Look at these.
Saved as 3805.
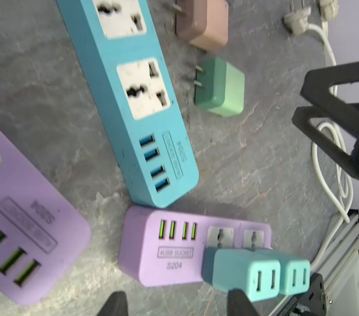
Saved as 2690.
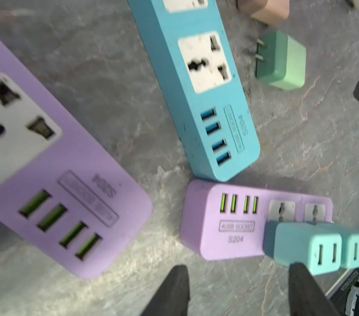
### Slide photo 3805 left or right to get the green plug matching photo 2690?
right

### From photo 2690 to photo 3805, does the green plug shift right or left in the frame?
left

